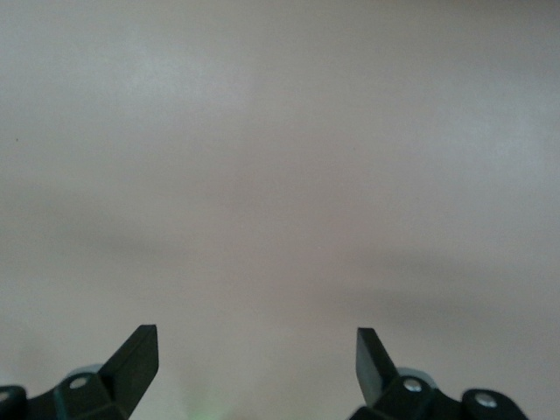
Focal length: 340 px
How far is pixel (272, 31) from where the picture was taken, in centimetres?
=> around 50.9cm
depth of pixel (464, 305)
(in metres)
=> around 0.567m
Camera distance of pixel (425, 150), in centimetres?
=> around 52.7cm
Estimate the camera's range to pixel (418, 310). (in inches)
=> around 22.6in
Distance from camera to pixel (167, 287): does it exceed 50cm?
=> yes
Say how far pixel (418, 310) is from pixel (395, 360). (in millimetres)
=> around 102mm
